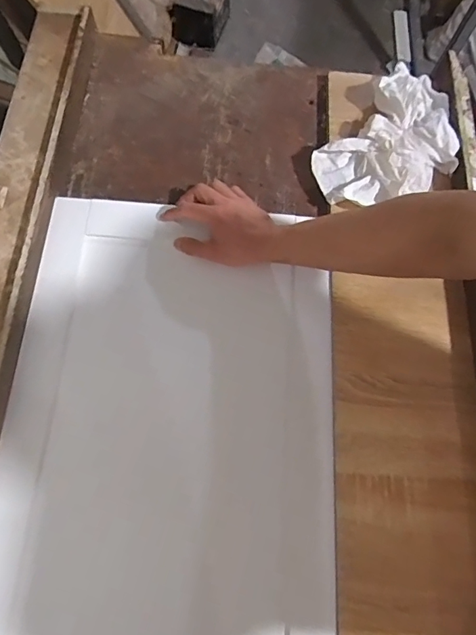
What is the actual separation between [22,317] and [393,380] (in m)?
0.459

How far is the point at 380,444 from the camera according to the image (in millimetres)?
541

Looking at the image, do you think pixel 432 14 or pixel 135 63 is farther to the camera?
pixel 432 14

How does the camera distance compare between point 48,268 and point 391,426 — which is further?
point 48,268

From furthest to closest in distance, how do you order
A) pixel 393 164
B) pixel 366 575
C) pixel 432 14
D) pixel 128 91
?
pixel 432 14 > pixel 128 91 > pixel 393 164 > pixel 366 575

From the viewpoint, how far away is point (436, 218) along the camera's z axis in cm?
39.5

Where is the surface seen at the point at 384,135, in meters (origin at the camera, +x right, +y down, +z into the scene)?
(0.210, -0.263, 0.618)

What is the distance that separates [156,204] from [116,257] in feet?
0.303

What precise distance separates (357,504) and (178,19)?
5.847 feet

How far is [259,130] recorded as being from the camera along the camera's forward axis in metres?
0.696

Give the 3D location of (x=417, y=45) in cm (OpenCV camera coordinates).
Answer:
(73.1, -111.2, 171.5)

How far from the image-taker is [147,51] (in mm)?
728

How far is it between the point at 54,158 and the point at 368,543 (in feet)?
2.016

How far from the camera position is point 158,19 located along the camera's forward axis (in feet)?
5.281

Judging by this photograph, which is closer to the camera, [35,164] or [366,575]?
[366,575]

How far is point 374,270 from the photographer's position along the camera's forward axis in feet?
1.581

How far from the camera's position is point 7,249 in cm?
58.4

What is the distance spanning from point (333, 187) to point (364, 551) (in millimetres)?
461

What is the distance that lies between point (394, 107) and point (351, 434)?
1.512ft

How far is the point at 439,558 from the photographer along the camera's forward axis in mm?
511

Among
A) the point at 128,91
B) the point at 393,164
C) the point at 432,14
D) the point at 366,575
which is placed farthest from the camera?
the point at 432,14

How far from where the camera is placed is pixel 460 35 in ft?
4.555

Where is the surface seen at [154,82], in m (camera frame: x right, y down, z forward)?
(-0.136, -0.385, 0.704)
